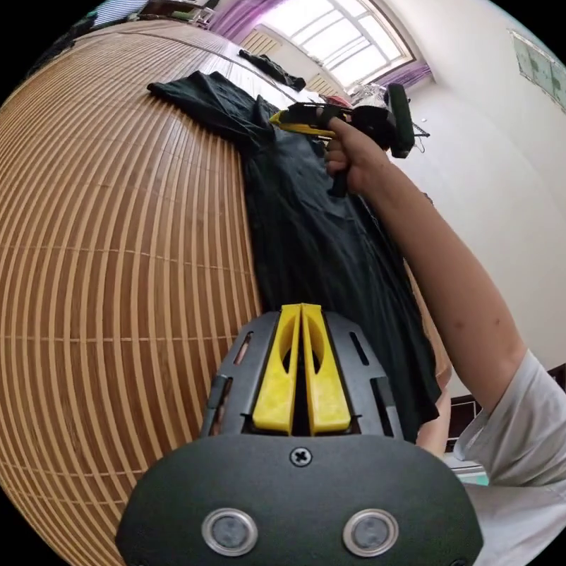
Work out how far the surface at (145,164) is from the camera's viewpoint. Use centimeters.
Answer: It's about 16.4 cm away.
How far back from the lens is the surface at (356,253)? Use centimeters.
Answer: It's 38.2 cm away.
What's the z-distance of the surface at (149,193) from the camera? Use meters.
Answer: 0.160 m or so.
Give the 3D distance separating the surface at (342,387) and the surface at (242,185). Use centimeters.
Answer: I get 27.4 cm.
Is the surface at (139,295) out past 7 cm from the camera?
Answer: yes
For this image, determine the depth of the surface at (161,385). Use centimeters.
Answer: Roughly 11.7 cm from the viewpoint.
